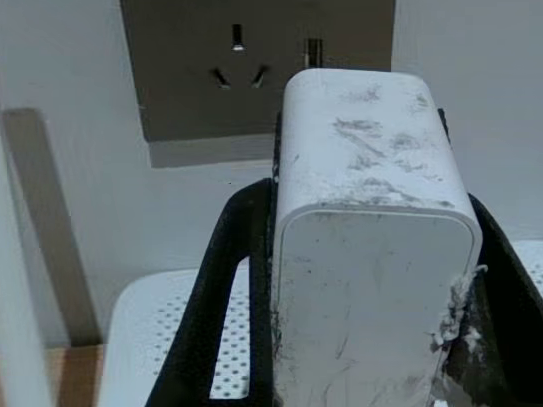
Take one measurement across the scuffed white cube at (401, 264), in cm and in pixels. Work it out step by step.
Actual size ~ 2.9 cm
Edges: (272, 259), (478, 268)
Size in the image = sqrt((478 - 272)**2 + (268 - 259)**2) = 206 px
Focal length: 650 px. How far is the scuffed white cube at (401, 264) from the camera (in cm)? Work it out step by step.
Distance from the camera = focal length * actual size / size in the image = 650 * 2.9 / 206 = 9.2 cm
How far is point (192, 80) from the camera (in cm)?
21.7
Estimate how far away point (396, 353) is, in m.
0.101
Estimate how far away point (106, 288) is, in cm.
28.1
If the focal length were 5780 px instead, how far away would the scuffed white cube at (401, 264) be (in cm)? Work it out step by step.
Distance from the camera = focal length * actual size / size in the image = 5780 * 2.9 / 206 = 81.4 cm
